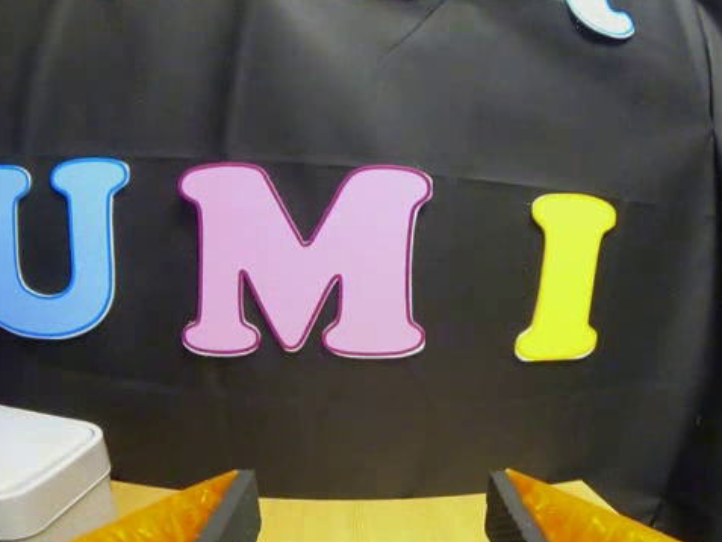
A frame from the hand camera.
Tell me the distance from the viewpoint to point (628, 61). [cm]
67.9cm

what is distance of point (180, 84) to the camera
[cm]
60.4cm

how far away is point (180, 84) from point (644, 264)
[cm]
80.2cm

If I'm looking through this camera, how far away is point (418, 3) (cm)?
62.9cm

